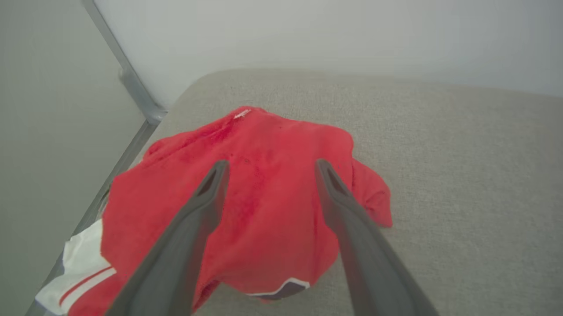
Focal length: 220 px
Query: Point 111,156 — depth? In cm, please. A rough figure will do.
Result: 58 cm
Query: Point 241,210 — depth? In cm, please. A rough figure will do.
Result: 13 cm
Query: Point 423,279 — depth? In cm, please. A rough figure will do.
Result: 16 cm
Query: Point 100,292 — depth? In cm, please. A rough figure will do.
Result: 13 cm
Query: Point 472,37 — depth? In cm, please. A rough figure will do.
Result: 37 cm
